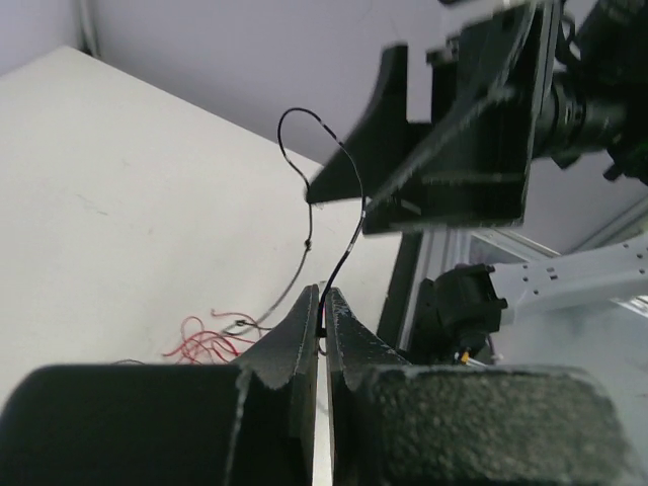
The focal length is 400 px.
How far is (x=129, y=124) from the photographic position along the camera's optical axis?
655 millimetres

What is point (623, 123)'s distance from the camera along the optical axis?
0.820ft

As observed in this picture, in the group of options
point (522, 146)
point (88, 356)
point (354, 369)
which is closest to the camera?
point (354, 369)

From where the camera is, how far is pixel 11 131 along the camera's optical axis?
0.576m

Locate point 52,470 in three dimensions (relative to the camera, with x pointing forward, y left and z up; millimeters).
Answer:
(29, 20, -16)

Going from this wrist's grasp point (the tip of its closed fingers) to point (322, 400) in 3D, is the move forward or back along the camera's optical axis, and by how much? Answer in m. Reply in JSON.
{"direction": "back", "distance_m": 0.047}

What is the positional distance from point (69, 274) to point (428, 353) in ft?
1.555

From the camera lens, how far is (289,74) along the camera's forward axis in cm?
69.1

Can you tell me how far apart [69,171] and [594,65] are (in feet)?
2.052

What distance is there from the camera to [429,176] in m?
0.192

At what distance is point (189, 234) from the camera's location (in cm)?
56.5

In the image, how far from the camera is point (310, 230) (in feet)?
2.089

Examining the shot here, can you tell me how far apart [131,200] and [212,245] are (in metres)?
0.135

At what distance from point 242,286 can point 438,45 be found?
456mm

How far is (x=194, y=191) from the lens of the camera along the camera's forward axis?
0.613 m

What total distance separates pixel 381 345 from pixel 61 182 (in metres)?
0.612

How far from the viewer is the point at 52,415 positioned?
31 millimetres

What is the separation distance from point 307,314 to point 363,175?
0.181m

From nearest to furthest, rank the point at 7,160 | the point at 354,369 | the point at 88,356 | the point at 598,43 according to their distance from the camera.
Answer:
1. the point at 354,369
2. the point at 598,43
3. the point at 88,356
4. the point at 7,160

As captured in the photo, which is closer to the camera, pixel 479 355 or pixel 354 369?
pixel 354 369

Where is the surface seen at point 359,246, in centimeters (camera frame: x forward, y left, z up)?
(65.0, -5.5, 0.5)

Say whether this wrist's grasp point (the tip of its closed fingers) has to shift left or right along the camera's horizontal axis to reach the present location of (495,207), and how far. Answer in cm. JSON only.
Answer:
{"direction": "right", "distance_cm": 9.0}

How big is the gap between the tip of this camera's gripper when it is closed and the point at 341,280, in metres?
0.451

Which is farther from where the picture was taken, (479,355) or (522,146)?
(479,355)

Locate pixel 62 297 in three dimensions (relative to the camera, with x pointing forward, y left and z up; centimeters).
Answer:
(46.2, 31.0, -5.6)

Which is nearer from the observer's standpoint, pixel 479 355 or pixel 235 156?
pixel 479 355

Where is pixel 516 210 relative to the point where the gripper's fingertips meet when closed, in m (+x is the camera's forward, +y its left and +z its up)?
(0.053, -0.099, 0.037)
